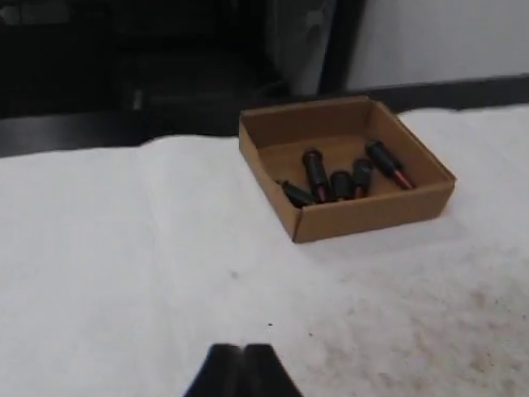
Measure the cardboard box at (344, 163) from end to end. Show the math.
Actual span ≈ 16.8 cm
Edges: (258, 179), (426, 149)
Span in the image = √((426 − 258)² + (179 − 149)²) = 171 px
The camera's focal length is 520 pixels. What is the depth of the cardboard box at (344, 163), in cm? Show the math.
Depth = focal length × actual span / span in the image = 520 × 16.8 / 171 = 51.1 cm
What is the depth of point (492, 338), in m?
0.40
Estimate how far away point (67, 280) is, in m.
0.40
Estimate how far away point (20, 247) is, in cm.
42.4
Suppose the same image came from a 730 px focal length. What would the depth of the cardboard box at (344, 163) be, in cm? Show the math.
Depth = focal length × actual span / span in the image = 730 × 16.8 / 171 = 71.7 cm
